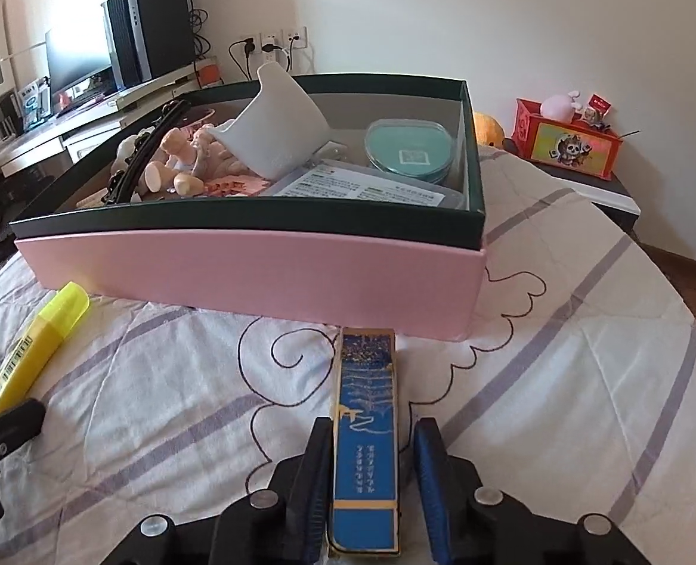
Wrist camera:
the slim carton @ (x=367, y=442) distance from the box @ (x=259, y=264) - 7.8 cm
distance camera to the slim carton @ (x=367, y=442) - 10.1 cm
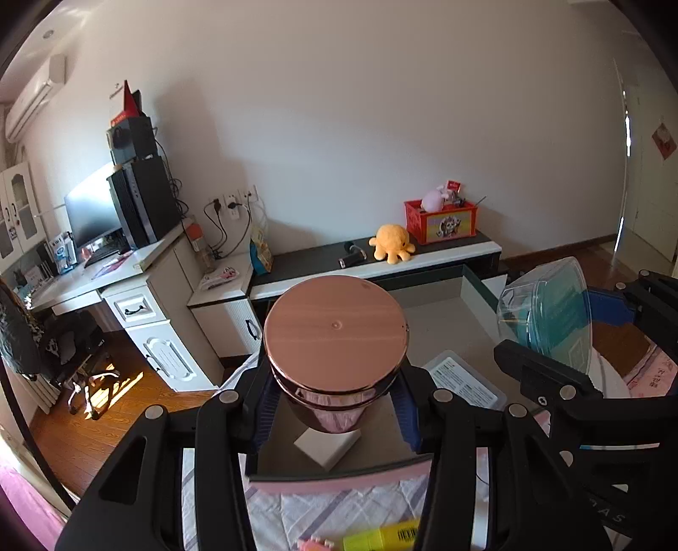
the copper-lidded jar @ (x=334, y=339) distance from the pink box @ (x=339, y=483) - 16.4 cm
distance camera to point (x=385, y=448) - 20.3 cm
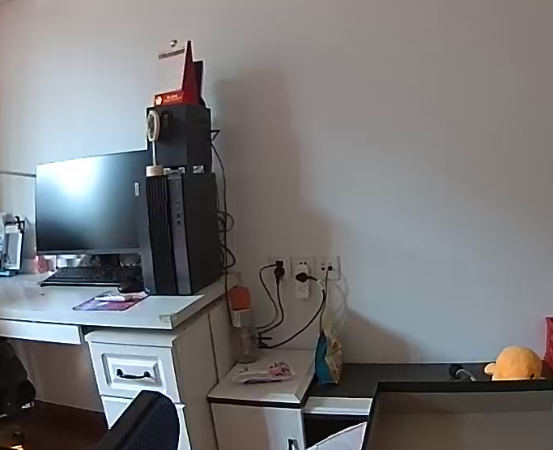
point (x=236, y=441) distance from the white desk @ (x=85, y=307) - 62.5 cm
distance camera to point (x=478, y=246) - 160.0 cm
